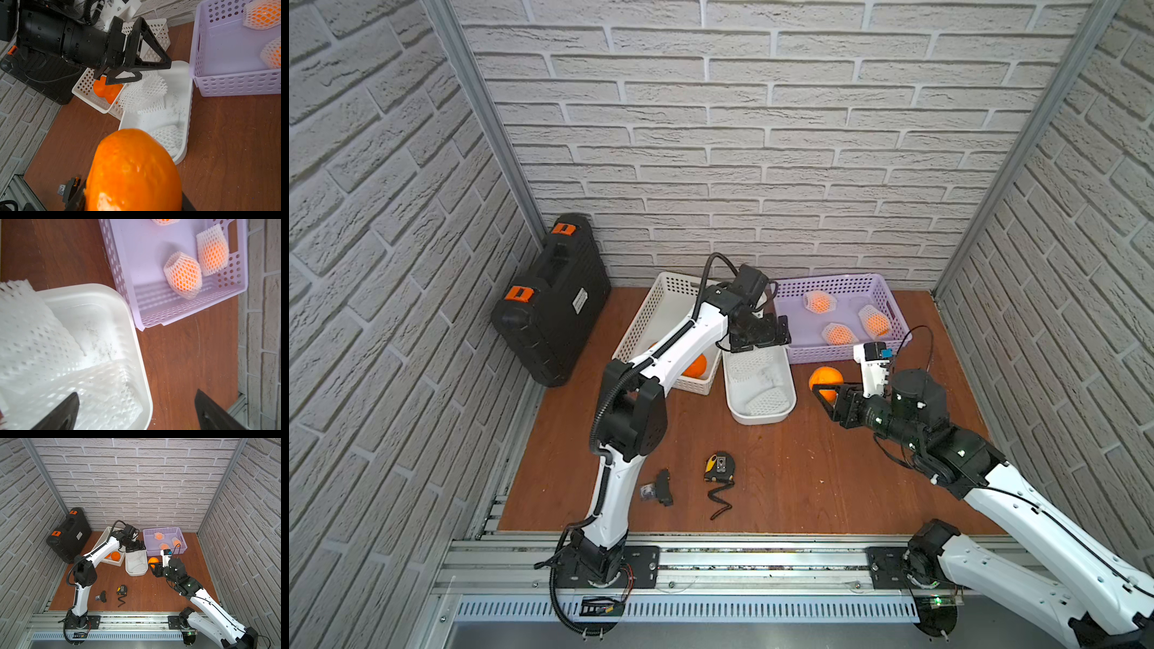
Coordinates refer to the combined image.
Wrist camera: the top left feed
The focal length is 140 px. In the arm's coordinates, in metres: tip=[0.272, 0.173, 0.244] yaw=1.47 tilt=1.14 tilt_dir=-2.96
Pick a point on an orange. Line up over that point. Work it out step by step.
Orange: pixel (131, 178)
Going straight down, the gripper lands at: (130, 186)
Gap right in the picture ≈ 0.020 m
Gap up in the picture ≈ -0.002 m
Picture right, in the arm's axes = (cos(yaw), sin(yaw)) = (cos(1.47), sin(1.47)) = (0.101, 0.995)
Picture up, in the arm's axes = (-sin(yaw), cos(yaw)) = (-0.995, 0.101)
Move = gap right × picture right + gap up × picture up = 0.020 × (0.101, 0.995) + (-0.002) × (-0.995, 0.101) = (0.004, 0.020) m
New position = tip + move = (0.272, 0.173) + (0.004, 0.020) = (0.276, 0.193) m
Length of the move = √(0.004² + 0.020²) = 0.02040 m
Lined up before moving (within 0.02 m)? 0.02040 ≥ 0.02, so no
